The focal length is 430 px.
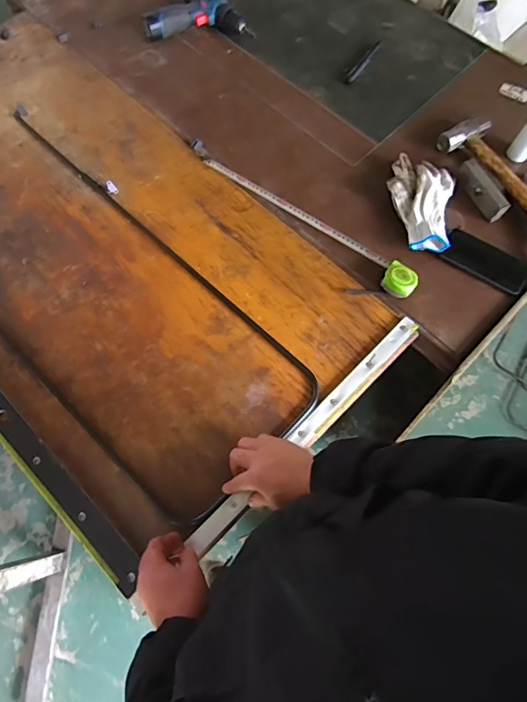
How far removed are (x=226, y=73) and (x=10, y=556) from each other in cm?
147.6

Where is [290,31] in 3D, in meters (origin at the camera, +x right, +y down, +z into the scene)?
(0.059, -0.759, 1.062)

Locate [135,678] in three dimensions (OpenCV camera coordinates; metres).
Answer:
(-0.134, 0.340, 0.429)

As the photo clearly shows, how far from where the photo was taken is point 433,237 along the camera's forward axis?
0.813 m

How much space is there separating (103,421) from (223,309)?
288 millimetres

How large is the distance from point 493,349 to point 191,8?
137.2cm

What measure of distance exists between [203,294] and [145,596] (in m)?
0.497

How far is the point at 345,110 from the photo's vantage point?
3.211 ft

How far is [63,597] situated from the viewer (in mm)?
1213

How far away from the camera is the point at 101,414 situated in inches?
27.78

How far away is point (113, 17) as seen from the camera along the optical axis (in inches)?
40.73

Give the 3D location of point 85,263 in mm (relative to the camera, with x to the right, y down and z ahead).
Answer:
(-342, -167, 806)

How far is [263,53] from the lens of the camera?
3.418 feet

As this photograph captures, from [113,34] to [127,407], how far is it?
89.5cm

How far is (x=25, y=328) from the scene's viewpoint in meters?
0.755

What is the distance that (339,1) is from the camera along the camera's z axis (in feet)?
3.712

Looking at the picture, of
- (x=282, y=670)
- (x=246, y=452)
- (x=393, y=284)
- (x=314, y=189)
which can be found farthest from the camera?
(x=314, y=189)

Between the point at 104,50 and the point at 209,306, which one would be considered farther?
the point at 104,50

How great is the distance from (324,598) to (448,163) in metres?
0.859

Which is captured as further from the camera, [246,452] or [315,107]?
[315,107]

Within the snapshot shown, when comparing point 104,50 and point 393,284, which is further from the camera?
point 104,50

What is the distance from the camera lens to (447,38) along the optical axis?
1098 millimetres

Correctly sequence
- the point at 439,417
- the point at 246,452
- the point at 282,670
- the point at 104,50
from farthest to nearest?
the point at 439,417 → the point at 104,50 → the point at 246,452 → the point at 282,670
